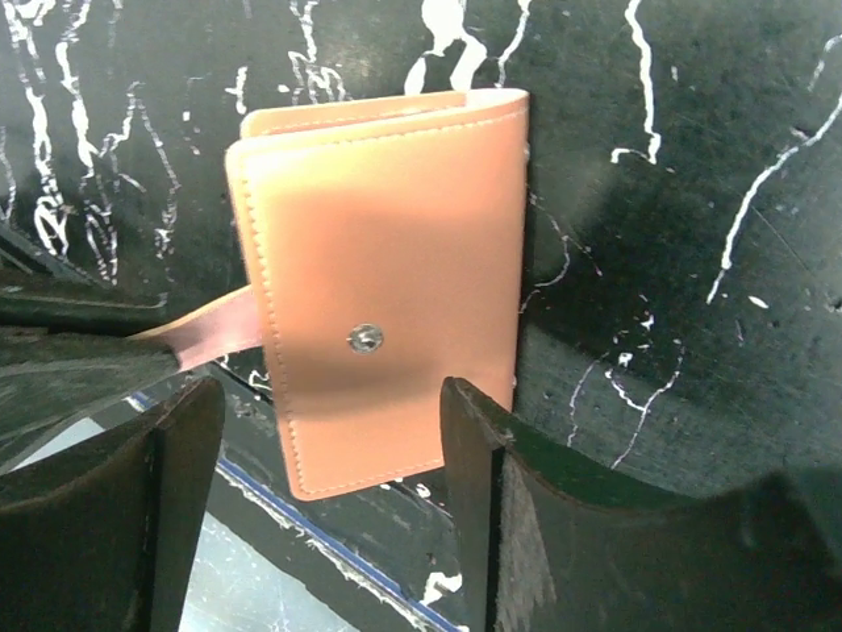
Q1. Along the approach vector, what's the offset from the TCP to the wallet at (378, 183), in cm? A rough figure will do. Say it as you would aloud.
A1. Three centimetres.

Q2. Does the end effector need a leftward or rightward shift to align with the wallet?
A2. Right.

